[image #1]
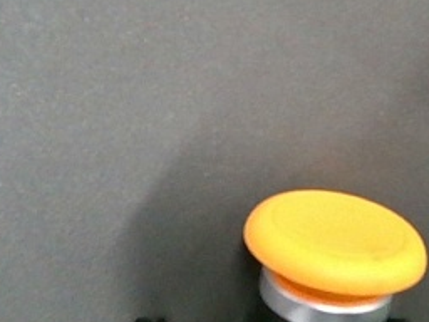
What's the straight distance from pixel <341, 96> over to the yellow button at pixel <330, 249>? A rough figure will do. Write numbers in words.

four centimetres

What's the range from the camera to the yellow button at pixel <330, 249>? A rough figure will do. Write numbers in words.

thirteen centimetres

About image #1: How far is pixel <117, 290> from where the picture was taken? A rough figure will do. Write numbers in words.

sixteen centimetres

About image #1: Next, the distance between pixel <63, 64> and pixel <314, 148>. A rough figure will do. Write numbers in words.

six centimetres

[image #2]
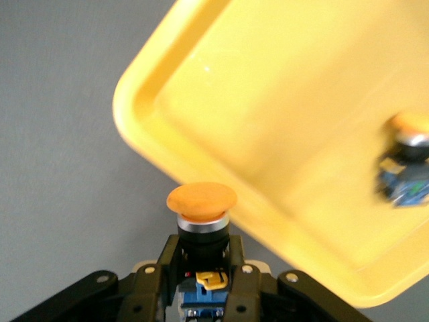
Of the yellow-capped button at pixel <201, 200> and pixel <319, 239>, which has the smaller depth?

the yellow-capped button at pixel <201, 200>

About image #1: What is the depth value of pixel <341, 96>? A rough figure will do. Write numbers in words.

fifteen centimetres

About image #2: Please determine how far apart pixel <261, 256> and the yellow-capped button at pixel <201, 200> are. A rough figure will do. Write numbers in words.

seventeen centimetres

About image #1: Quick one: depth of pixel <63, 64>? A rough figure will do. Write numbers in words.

fifteen centimetres

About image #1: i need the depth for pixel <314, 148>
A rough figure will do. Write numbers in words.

fifteen centimetres

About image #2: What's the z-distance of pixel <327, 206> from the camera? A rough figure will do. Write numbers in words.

twenty-six centimetres

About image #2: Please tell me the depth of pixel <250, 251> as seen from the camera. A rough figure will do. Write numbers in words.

twenty-eight centimetres

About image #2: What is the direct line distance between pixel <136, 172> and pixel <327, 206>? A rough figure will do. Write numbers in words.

nineteen centimetres

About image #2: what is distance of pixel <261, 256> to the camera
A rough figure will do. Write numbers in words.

twenty-eight centimetres

